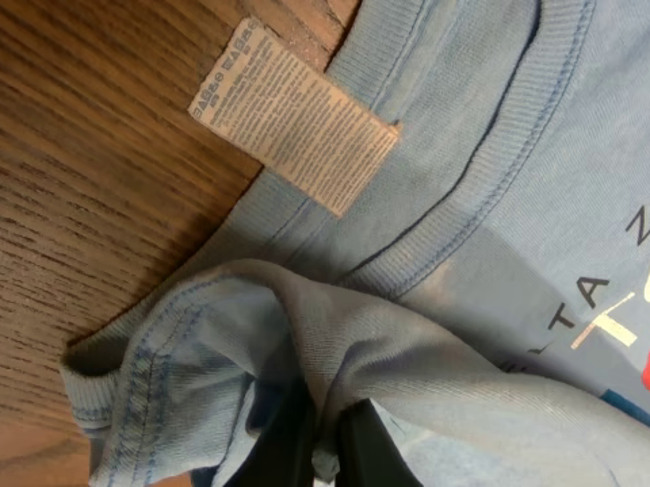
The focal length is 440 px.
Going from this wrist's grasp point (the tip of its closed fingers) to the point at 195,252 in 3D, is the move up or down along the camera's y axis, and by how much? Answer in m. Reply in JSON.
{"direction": "up", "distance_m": 0.032}

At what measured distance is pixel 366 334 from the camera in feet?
0.369

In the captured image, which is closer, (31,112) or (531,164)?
(31,112)

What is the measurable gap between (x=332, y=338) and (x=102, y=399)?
0.068 metres

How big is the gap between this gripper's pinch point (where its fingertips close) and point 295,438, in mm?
29

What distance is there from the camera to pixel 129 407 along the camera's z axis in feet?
0.390

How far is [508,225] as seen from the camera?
14.2cm

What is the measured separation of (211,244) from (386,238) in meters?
0.051

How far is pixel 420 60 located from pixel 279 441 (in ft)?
0.312

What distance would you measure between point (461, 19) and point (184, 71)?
0.070 metres

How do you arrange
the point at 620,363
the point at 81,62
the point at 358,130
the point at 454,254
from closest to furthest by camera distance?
the point at 81,62 < the point at 358,130 < the point at 454,254 < the point at 620,363

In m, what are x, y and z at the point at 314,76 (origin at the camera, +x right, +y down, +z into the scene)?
(-0.002, -0.041, 0.108)

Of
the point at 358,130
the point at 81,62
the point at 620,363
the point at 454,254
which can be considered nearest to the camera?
the point at 81,62

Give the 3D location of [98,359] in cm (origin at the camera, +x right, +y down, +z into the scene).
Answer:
(-6.5, 3.3, 12.5)

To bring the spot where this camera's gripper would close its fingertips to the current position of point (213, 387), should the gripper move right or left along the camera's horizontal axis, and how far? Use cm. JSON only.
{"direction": "left", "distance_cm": 3.2}

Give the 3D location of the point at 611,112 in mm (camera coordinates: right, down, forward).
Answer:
(89, -40, 134)

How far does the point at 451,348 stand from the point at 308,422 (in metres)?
0.081

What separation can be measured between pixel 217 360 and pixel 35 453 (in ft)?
0.225

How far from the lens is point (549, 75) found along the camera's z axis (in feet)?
0.403

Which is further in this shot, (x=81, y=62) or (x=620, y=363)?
(x=620, y=363)

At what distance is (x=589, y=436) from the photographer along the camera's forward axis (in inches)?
7.20

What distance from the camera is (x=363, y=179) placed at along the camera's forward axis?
123mm

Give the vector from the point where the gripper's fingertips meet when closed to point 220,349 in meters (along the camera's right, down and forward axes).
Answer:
(-0.029, -0.005, 0.026)

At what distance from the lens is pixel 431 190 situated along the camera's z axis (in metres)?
0.130

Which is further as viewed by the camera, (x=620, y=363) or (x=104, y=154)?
(x=620, y=363)

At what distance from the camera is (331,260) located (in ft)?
0.432

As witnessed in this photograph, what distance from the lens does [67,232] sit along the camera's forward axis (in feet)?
0.360
